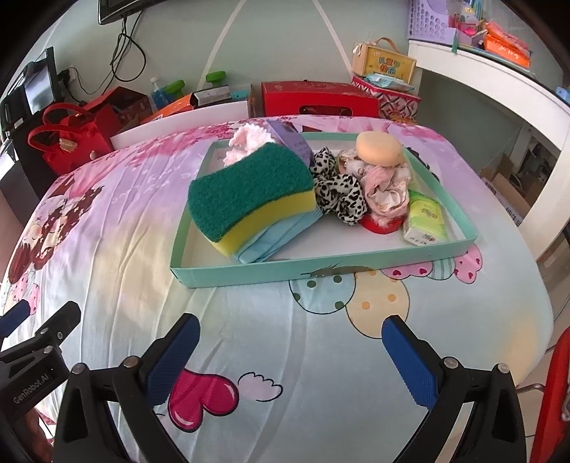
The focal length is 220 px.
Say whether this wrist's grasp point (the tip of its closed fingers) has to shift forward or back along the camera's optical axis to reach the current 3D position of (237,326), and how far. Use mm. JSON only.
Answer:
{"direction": "forward", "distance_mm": 25}

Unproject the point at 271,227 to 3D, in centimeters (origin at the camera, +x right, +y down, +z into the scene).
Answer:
(-1.4, -1.9, 17.6)

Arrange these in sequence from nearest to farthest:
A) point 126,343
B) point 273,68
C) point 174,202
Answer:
point 126,343
point 174,202
point 273,68

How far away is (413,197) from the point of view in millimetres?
200

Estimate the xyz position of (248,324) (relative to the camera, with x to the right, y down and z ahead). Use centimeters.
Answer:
(-3.0, 5.5, 15.5)

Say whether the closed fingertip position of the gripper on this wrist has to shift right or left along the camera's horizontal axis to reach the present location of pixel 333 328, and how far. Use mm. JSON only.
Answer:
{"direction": "right", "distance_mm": 32}

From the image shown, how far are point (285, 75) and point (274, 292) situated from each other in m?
0.793

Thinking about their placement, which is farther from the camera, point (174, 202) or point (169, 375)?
point (174, 202)

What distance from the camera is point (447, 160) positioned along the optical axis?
31.9 centimetres

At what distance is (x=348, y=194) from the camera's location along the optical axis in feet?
0.596

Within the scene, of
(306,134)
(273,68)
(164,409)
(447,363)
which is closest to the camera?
(447,363)

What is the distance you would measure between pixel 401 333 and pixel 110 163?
58.5 cm

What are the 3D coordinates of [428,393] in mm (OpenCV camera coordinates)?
(50, 51, 54)

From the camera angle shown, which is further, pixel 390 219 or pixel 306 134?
pixel 306 134

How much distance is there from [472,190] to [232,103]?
53.4 cm

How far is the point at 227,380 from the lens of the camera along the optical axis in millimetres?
129

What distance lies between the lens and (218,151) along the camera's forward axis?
29.9cm

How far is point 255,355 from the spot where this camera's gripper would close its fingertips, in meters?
0.046

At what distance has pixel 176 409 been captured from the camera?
11.1 cm

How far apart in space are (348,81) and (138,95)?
2.572 feet

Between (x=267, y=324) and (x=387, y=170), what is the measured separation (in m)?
0.171

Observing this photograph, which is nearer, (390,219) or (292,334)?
(292,334)

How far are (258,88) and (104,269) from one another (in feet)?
2.502

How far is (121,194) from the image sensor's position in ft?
0.874

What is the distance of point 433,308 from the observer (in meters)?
0.153

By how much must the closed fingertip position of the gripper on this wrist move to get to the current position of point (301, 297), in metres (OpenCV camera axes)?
(0.009, 0.000, 0.039)

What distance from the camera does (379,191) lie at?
18.6 centimetres
